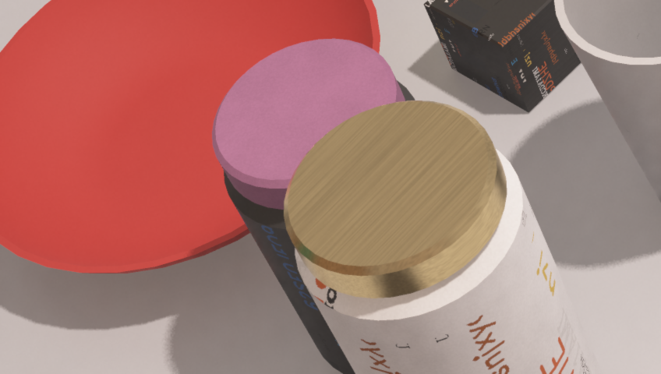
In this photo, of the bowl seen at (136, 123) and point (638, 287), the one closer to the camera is point (638, 287).
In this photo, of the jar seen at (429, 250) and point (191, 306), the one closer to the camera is the jar seen at (429, 250).
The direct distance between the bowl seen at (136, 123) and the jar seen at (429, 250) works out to 0.310 metres.
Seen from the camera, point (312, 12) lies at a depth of 0.923 metres.
